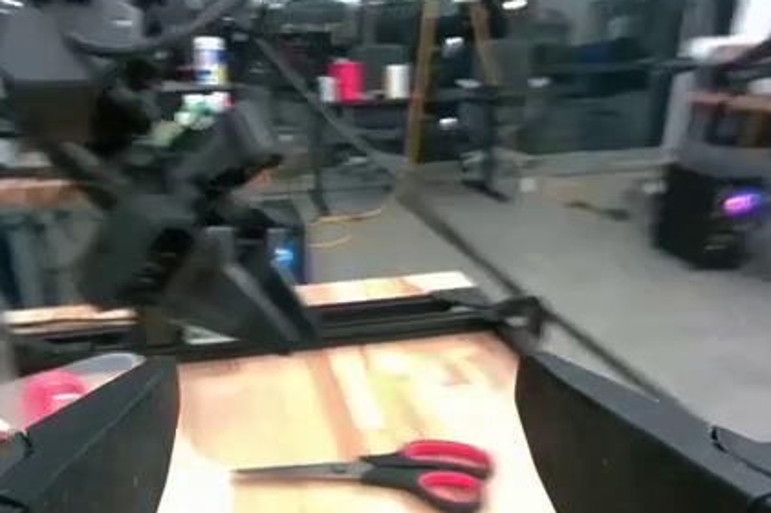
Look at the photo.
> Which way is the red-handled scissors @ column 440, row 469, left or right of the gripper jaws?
Right.
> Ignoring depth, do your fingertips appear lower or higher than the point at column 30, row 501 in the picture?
Higher.
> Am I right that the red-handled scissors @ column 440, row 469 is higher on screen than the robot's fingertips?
No.
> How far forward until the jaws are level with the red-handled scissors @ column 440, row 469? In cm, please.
27.4 cm.
